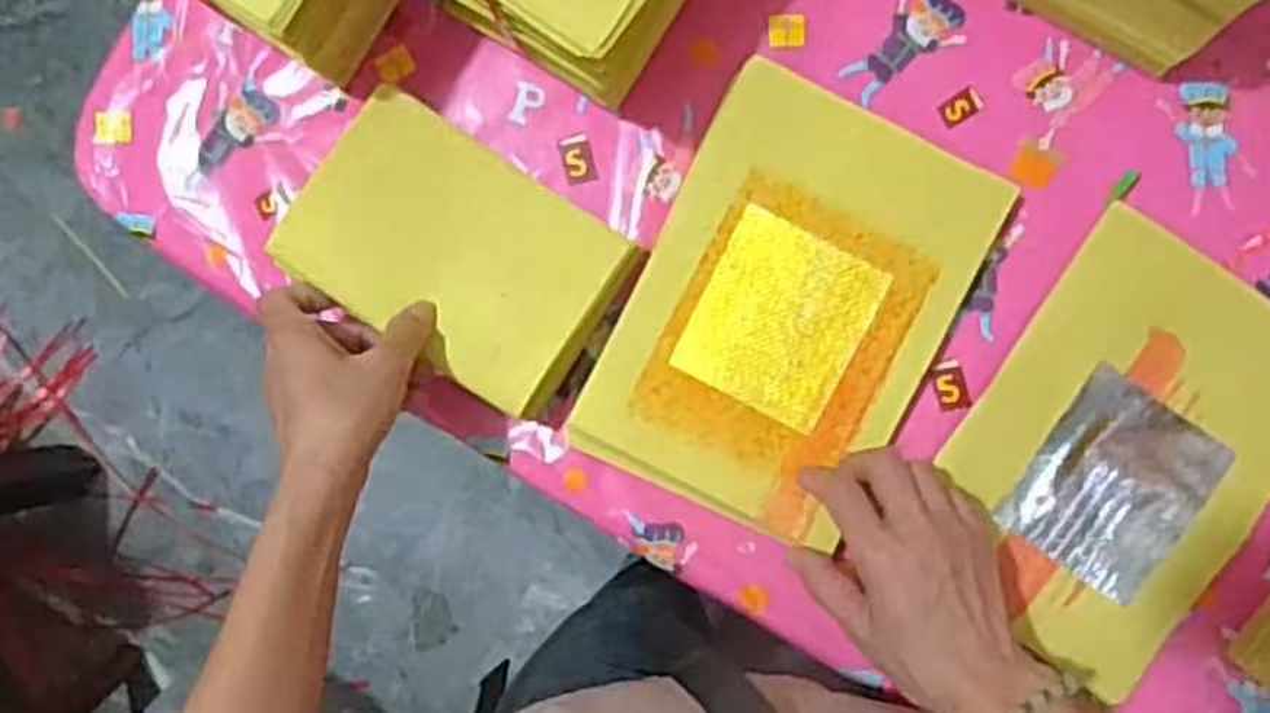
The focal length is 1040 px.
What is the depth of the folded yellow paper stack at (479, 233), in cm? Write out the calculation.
Opposite edges: (319, 166), (587, 340)
True size: about 17.6 cm
Size in pixels = sqrt((587 - 319)^2 + (340 - 166)^2) = 320 px
Distance = focal length * true size / size in pixels = 1040 * 17.6 / 320 = 57.2 cm
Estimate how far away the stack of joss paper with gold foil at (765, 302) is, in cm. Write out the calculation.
Opposite edges: (884, 121), (693, 499)
True size: about 23.3 cm
Size in pixels = sqrt((884 - 693)^2 + (499 - 121)^2) = 424 px
Distance = focal length * true size / size in pixels = 1040 * 23.3 / 424 = 57.2 cm
